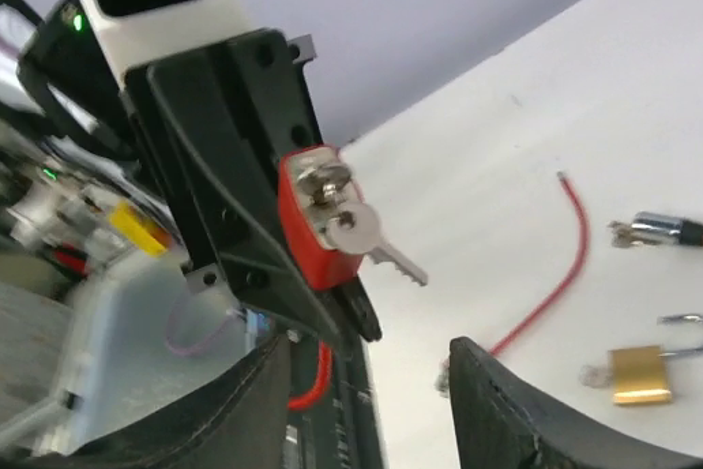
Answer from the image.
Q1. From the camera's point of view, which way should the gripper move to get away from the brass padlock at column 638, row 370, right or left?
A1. Left.

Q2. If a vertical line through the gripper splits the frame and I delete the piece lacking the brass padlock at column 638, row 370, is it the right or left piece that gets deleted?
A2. Left.

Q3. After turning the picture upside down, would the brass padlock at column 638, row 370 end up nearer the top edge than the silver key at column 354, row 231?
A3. Yes.

